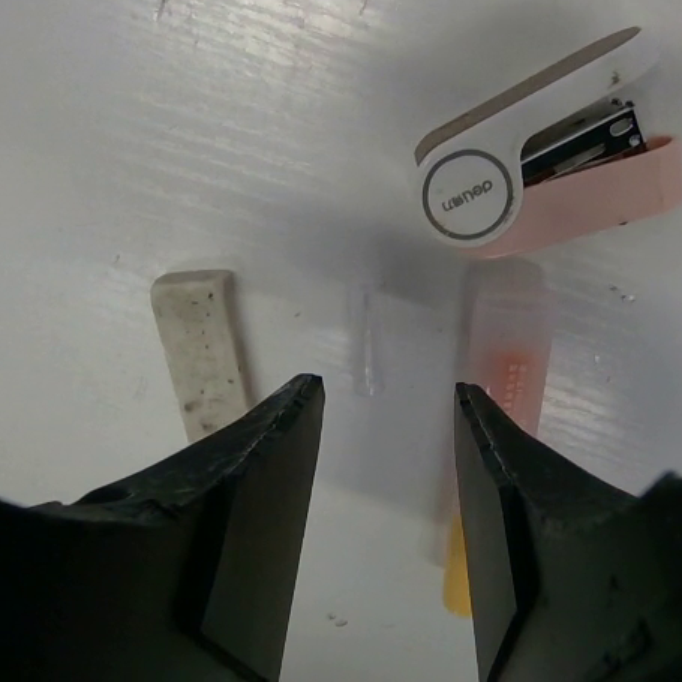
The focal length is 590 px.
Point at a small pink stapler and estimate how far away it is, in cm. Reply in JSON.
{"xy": [519, 179], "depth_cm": 13.5}
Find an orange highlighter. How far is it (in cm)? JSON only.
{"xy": [508, 299], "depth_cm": 16.8}
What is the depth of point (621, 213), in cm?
14.1
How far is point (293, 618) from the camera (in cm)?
22.3
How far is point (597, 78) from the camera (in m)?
0.13
